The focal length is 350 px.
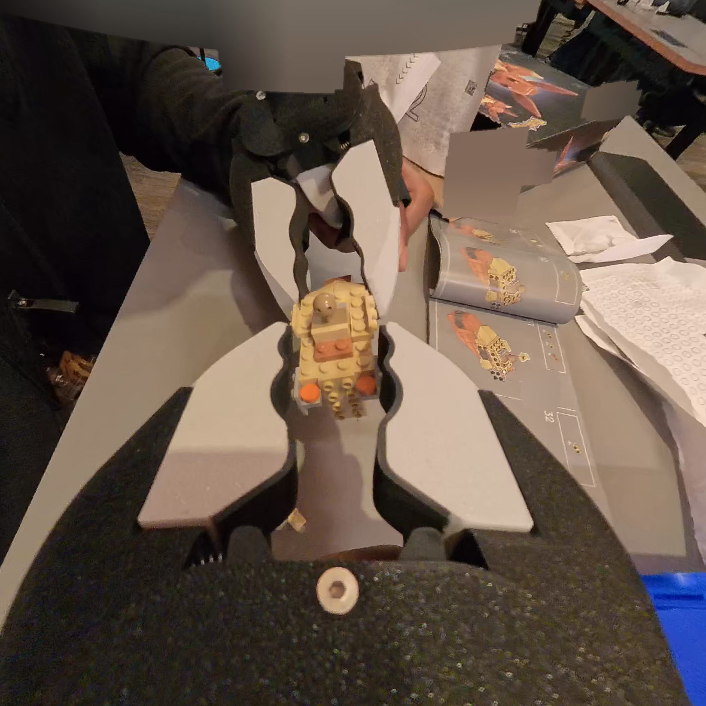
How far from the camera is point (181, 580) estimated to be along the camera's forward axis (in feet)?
0.161

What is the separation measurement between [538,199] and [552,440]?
0.349 metres

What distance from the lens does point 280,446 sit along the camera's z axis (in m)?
0.076

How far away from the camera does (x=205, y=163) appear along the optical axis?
323 mm

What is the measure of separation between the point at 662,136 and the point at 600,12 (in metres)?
1.112

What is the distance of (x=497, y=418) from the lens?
0.285 ft

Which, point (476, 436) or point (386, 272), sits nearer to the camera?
point (476, 436)

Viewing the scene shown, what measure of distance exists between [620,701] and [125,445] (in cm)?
9.0

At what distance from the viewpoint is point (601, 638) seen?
0.167 ft

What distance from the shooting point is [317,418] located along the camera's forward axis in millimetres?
247

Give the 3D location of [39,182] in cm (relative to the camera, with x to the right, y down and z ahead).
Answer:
(-20.5, -11.1, 21.5)

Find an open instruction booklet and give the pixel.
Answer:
(500, 341)

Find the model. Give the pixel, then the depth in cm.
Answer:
(335, 354), 14.1 cm

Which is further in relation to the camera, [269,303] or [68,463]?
[269,303]

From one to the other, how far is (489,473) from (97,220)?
327 millimetres

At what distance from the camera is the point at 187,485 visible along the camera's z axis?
0.066 metres

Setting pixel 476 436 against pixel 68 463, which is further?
pixel 68 463

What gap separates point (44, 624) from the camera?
47mm

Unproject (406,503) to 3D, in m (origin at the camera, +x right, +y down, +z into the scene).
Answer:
(0.010, 0.030, 0.070)
